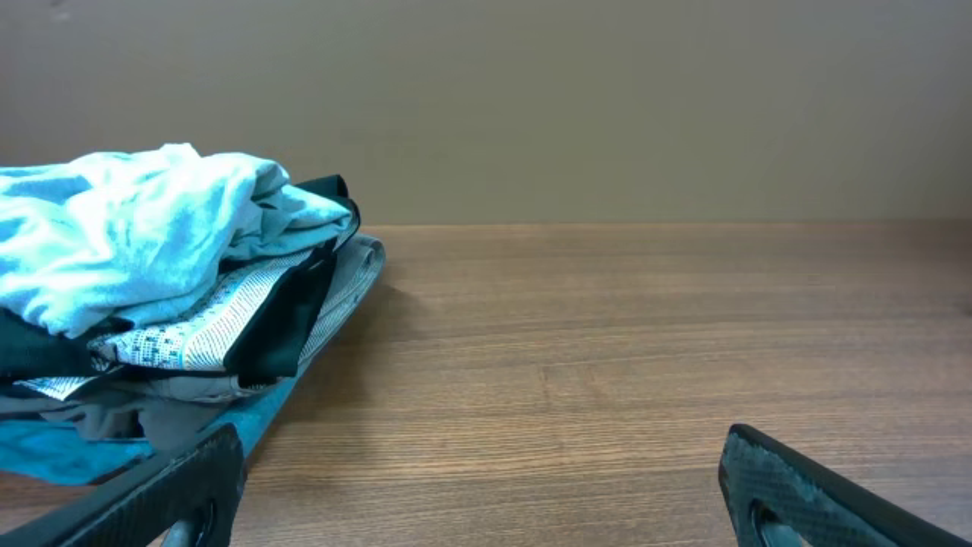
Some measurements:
Prompt: If we cropped this photo down to only its right half, would the part of the fabric at (123, 222) still be in it?
(1) yes
(2) no
Response: (2)

Prompt: After flipping this image so top swaps with bottom, is the grey-looking cloth at (110, 415) on the right or left?
(1) left
(2) right
Response: (1)

